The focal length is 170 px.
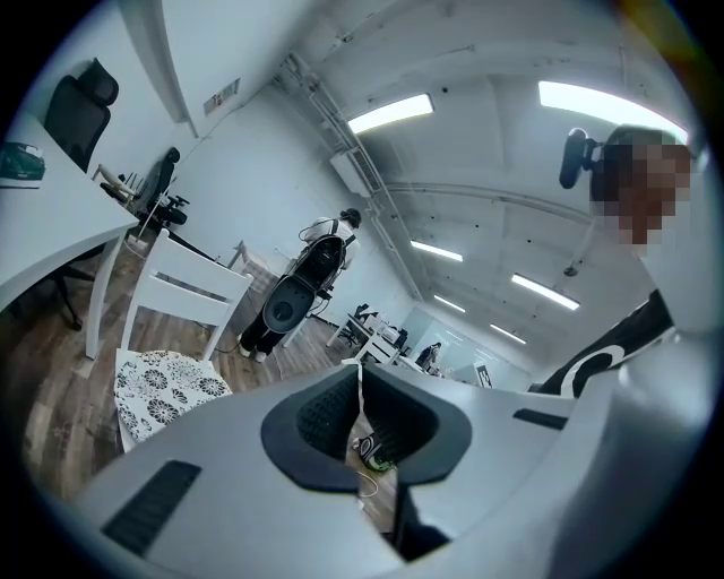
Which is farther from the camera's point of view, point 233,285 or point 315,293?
point 315,293

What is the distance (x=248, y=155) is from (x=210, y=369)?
293.9 centimetres

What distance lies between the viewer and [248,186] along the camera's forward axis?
2.130 metres

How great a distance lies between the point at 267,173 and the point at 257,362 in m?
2.709

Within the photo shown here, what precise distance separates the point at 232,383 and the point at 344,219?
63.71 inches

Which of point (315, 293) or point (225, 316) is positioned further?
point (315, 293)

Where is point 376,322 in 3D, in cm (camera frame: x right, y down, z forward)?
(27.5, 65.5, 304.5)

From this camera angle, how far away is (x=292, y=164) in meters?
2.404

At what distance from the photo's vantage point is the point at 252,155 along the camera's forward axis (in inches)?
77.14

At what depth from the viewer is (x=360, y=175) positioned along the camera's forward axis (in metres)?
2.748

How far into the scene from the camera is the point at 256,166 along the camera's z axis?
6.800 feet

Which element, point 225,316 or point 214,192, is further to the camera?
point 214,192

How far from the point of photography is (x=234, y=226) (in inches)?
88.32

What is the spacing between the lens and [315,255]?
4.144 ft

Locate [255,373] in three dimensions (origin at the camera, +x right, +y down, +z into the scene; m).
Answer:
(-0.900, 0.741, 1.224)

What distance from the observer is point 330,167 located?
2837 millimetres

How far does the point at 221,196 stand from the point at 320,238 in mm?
2128
